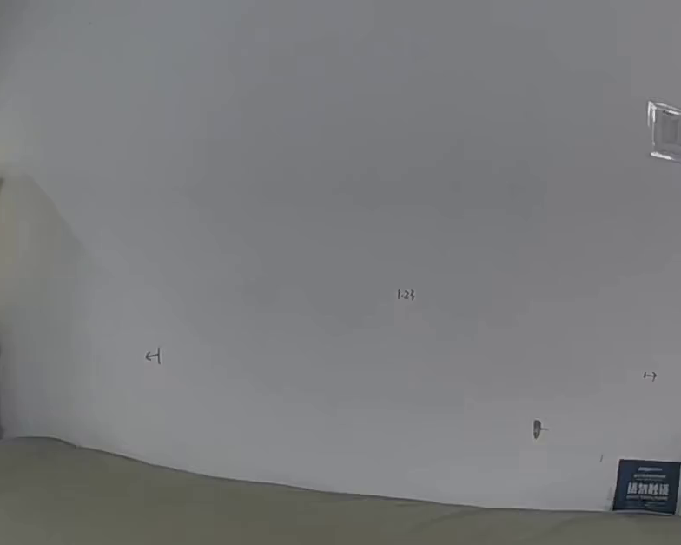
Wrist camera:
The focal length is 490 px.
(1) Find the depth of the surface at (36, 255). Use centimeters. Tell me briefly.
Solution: About 136.8 cm from the camera.
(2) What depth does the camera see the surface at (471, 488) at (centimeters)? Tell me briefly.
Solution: I'd estimate 102.8 cm.
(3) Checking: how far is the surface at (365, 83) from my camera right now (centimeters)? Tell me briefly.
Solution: Somewhere near 121.5 cm.
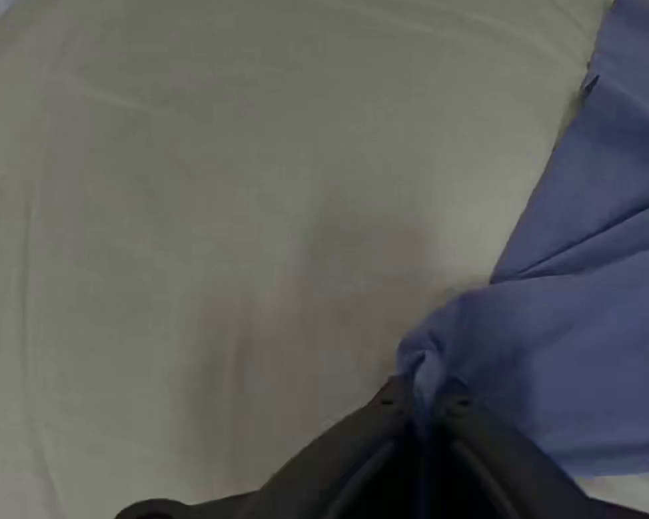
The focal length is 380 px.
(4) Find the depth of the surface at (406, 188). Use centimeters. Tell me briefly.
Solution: About 15.1 cm from the camera.
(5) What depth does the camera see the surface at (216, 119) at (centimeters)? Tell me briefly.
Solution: I'd estimate 18.6 cm.
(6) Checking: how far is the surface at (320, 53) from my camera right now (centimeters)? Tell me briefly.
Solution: Somewhere near 20.0 cm.
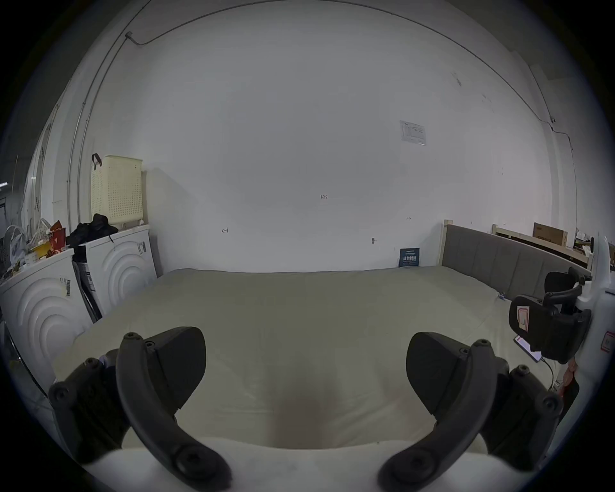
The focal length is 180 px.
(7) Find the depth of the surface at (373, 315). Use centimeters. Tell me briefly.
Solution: About 63.8 cm from the camera.
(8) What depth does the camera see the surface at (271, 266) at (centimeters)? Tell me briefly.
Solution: I'd estimate 116.1 cm.
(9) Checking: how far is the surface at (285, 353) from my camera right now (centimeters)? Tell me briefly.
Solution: Somewhere near 46.5 cm.
